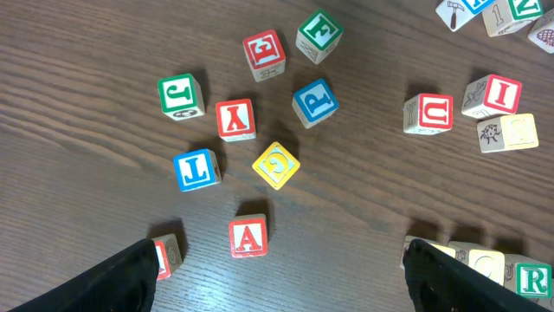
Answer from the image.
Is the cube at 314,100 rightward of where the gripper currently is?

Yep

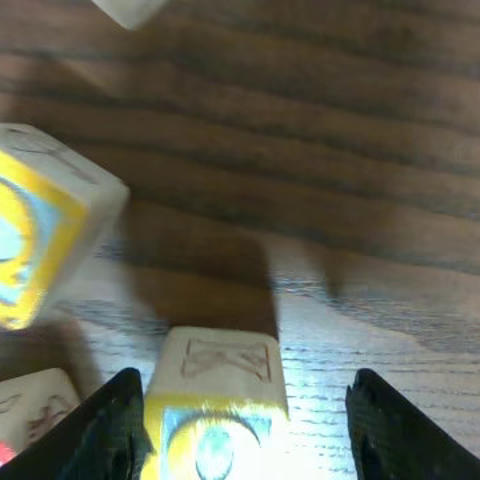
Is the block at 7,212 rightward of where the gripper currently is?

Nope

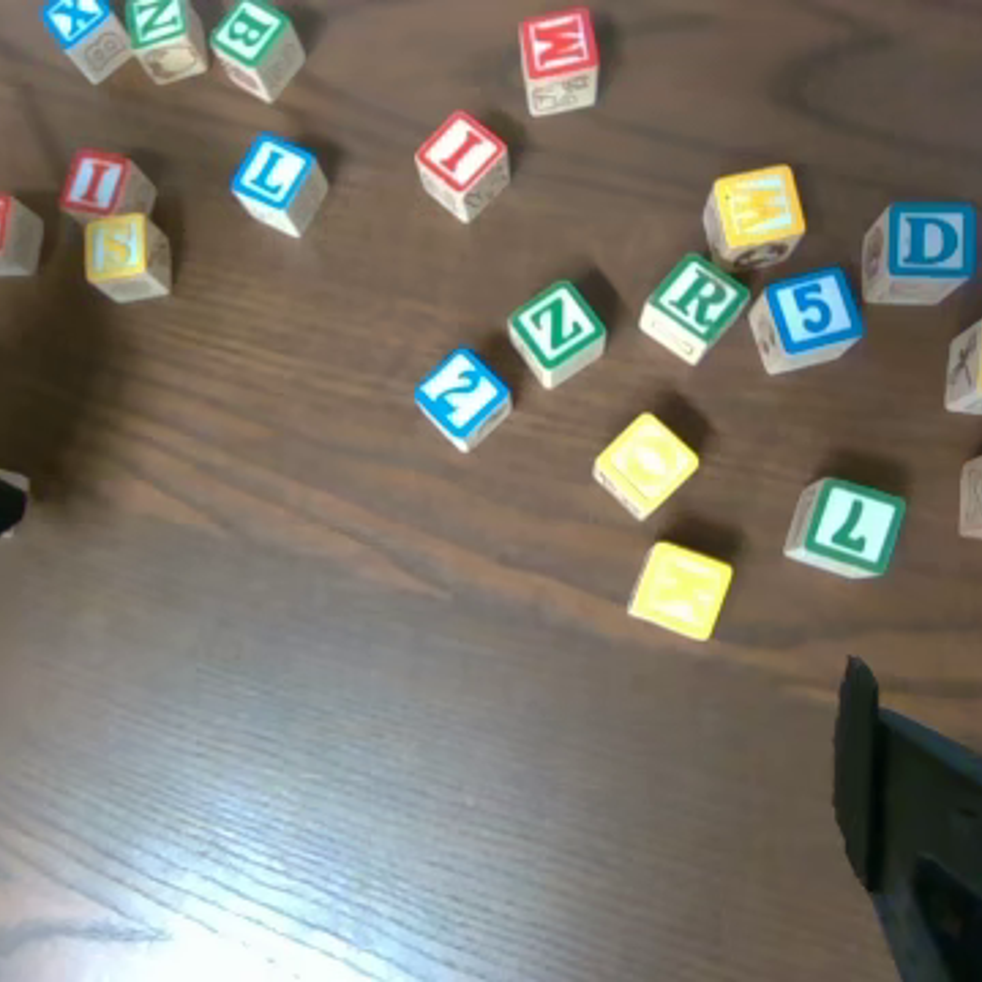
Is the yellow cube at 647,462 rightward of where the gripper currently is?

Yep

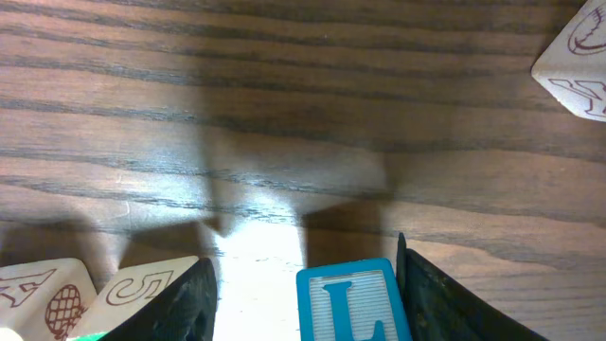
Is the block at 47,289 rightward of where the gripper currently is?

Nope

